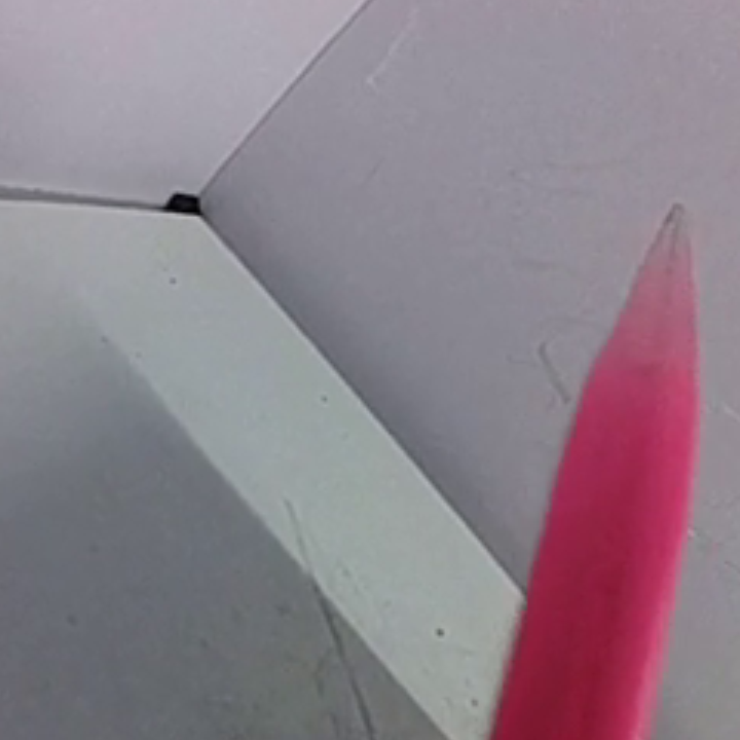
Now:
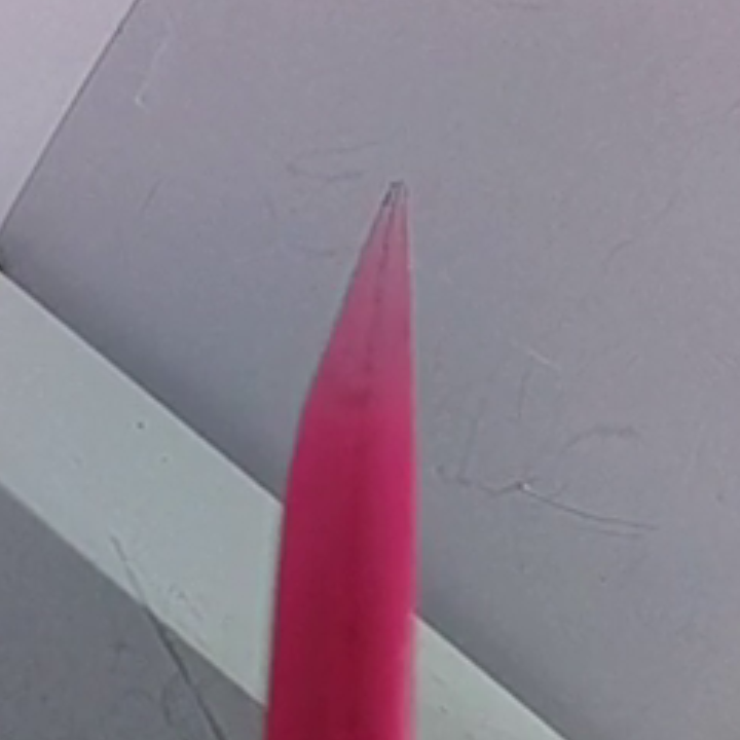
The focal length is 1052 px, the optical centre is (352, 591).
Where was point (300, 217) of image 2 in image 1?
[514, 224]
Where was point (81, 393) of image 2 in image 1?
[271, 355]
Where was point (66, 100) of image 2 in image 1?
[298, 66]
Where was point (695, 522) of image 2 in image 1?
out of view
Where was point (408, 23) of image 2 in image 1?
[652, 54]
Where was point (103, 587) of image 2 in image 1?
[273, 549]
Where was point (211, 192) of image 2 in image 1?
[429, 184]
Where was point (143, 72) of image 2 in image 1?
[379, 53]
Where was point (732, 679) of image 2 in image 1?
out of view
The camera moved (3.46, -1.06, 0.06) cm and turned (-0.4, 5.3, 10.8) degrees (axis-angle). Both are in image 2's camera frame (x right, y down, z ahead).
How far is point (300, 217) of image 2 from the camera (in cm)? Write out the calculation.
Same point in image 1: (514, 224)
Lens distortion: too large to triangulate
Estimated depth ~ 70.8 cm
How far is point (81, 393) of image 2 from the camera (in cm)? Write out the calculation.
Same point in image 1: (271, 355)
Lens distortion: too large to triangulate
Estimated depth ~ 67.6 cm
